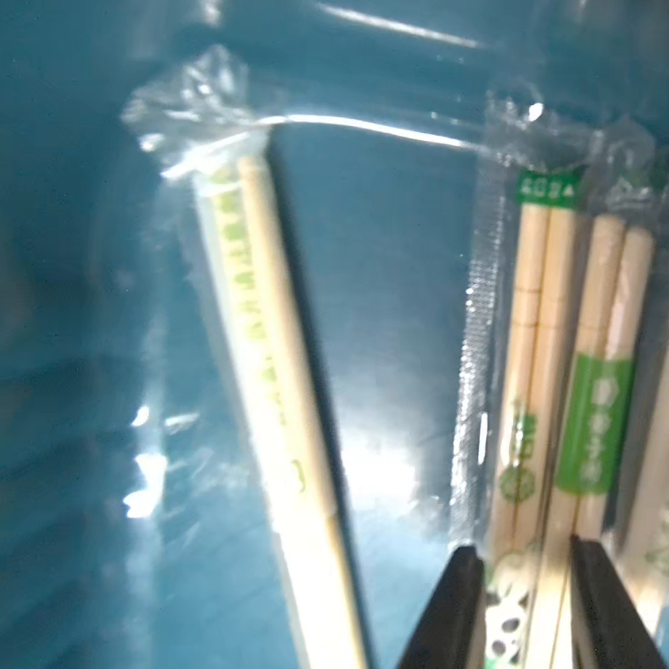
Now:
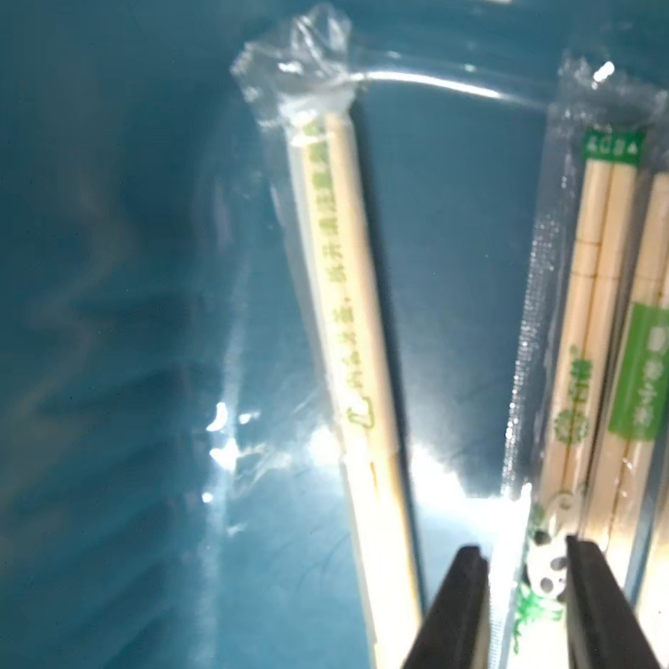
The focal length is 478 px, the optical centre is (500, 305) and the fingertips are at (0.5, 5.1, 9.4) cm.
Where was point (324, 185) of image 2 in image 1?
[238, 237]
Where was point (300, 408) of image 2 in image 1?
[228, 467]
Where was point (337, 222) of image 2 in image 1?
[254, 275]
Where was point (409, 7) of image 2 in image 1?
[321, 45]
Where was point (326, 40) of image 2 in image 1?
[222, 86]
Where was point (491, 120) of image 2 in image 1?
[420, 162]
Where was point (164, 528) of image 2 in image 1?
[84, 604]
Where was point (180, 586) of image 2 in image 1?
[107, 662]
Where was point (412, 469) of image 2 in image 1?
[353, 527]
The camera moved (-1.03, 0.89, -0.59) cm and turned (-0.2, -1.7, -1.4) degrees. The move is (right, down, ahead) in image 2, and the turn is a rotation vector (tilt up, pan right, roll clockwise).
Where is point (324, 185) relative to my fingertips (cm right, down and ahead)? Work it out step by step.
Match in image 1: (238, 237)
Lens distortion: small
With the camera's turn undone = (238, 237) rotated by (0.2, 1.7, 1.4) degrees = (258, 230)
Disparity in x = 258 − 324 = -66 px
Pixels from centre = 258 − 500 = -242 px
Depth = (focal length × move right − pixels from centre × move ahead) / disparity = (478 × (-1.03) − (-242) × (-0.59)) / (-66) = (-492.34 − 142.78) / (-66) = -635.12 / (-66) = 9.6 cm
Right of the camera = (x − centre x) × depth / focal length = (324 − 500) × 9.6 / 478 = -3.5 cm
Down from the camera = (y − centre y) × depth / focal length = (185 − 305) × 9.6 / 478 = -2.4 cm
Offset = (right, down, depth) − fingertips = (-3.5, -2.4, 9.6) − (0.5, 5.1, 9.4) = (-4.0, -7.5, 0.2) cm
Would the fingertips close on that exact spot? no
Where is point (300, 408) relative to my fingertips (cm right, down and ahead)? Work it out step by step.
Match in image 1: (228, 467)
Lens distortion: small
With the camera's turn undone = (228, 467) rotated by (0.2, 1.7, 1.4) degrees = (243, 456)
Disparity in x = 243 − 300 = -57 px
Pixels from centre = 243 − 500 = -257 px
Depth = (focal length × move right − pixels from centre × move ahead) / disparity = (478 × (-1.03) − (-257) × (-0.59)) / (-57) = (-492.34 − 151.63) / (-57) = -643.97 / (-57) = 11.3 cm
Right of the camera ≈ -4.8 cm
Down from the camera ≈ 2.3 cm
Offset = (right, down, depth) − fingertips = (-4.8, 2.3, 11.3) − (0.5, 5.1, 9.4) = (-5.3, -2.8, 1.9) cm
Would the fingertips close on that exact spot? no
